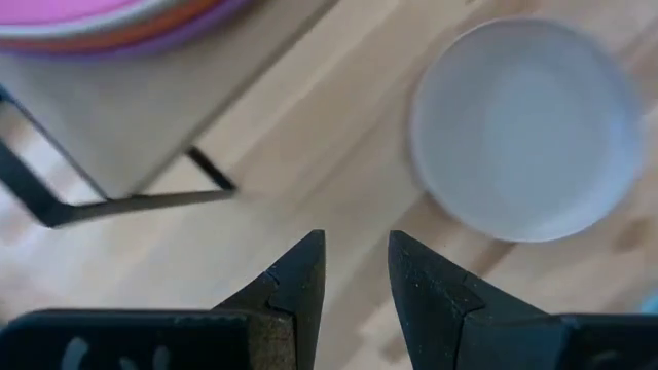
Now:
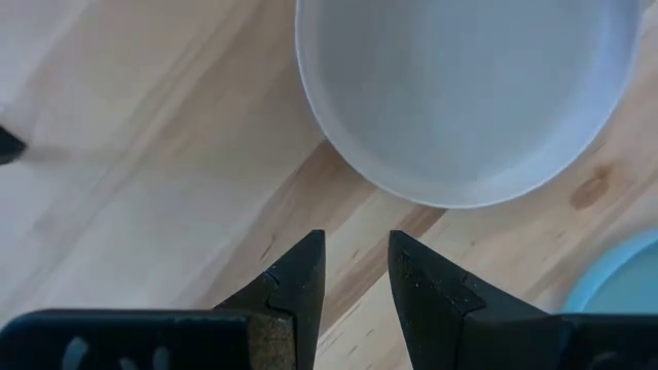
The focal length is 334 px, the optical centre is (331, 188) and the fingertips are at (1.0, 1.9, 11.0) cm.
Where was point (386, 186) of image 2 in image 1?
[468, 221]
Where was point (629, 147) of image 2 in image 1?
[653, 209]
